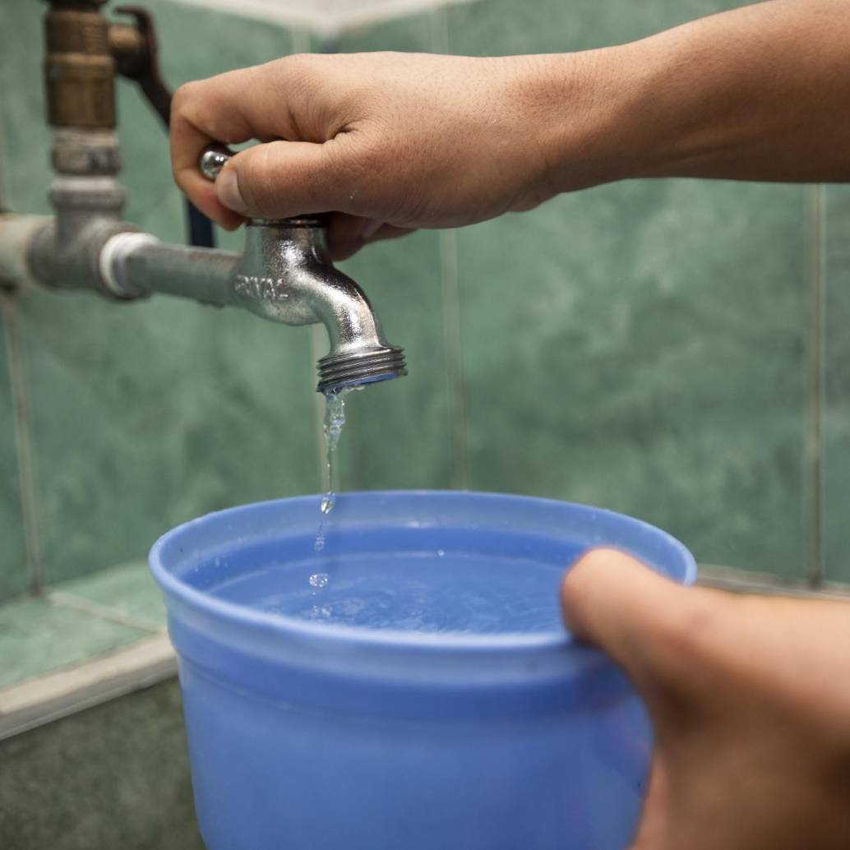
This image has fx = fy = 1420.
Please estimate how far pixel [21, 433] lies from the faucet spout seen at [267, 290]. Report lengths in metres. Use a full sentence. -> The 3D distance between pixel [21, 433] and the faucet spout seen at [267, 290] comes to 0.202 metres.
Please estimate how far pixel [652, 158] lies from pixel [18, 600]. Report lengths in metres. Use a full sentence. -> The 3D distance between pixel [652, 158] and pixel [18, 600] comes to 0.318 metres.
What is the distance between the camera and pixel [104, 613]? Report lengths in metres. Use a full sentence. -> Pixel [104, 613] appears at a camera distance of 0.575 metres.
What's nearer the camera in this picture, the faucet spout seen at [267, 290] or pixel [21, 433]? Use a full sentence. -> Of the faucet spout seen at [267, 290] and pixel [21, 433], the shallower in depth is the faucet spout seen at [267, 290].
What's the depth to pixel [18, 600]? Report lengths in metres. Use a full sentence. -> Measured from the camera, pixel [18, 600] is 0.593 metres away.
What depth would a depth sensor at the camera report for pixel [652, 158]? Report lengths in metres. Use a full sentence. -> The distance from the camera to pixel [652, 158] is 0.464 metres.
